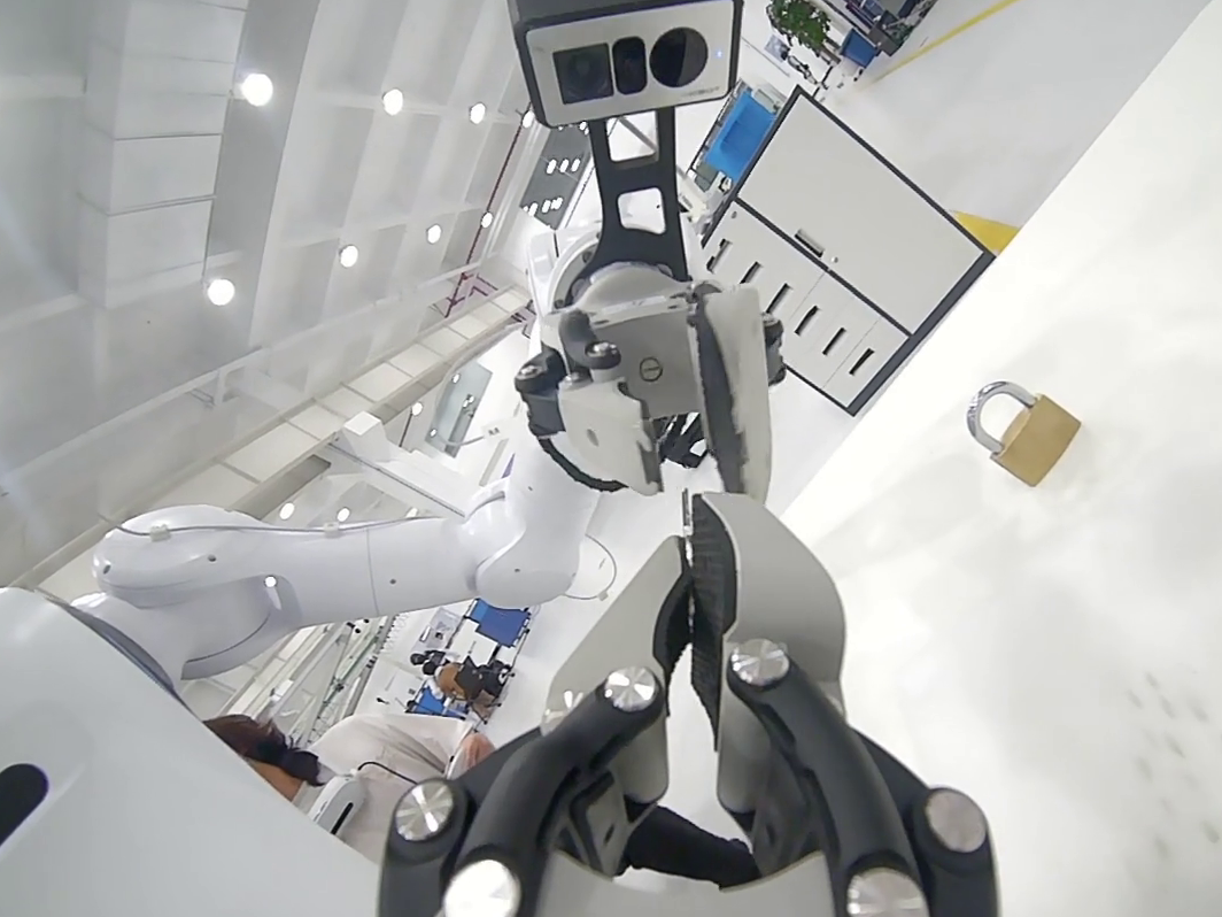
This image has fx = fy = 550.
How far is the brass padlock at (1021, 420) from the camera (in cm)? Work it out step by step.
Physical size ≈ 4.3 cm
Edges: (994, 459), (1040, 395)
Apparent size = √((1040 - 994)² + (459 - 395)²) = 79 px
Depth = focal length · physical size / apparent size = 550 · 4.3 / 79 = 29.9 cm
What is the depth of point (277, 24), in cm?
286.9
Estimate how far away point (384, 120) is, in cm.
407.3
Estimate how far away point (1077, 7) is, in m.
2.189
